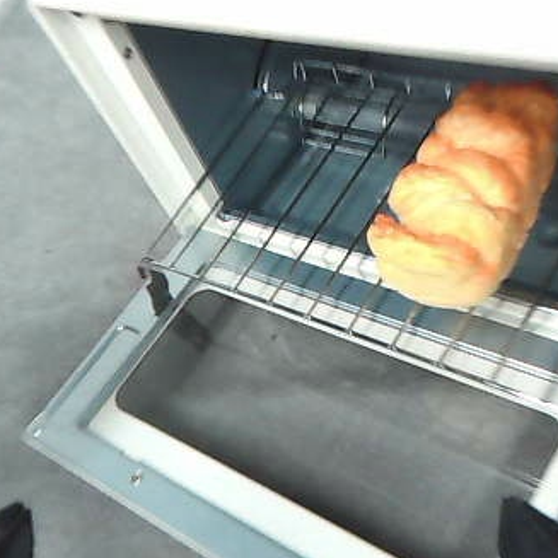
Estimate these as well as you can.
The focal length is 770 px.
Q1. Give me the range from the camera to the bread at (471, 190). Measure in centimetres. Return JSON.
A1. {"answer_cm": 30.7}

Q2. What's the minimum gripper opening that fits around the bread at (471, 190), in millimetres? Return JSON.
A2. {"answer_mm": 55}

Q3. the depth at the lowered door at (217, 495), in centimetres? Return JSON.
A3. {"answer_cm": 36.7}

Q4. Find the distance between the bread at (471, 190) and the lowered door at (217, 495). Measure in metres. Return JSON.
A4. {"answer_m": 0.181}

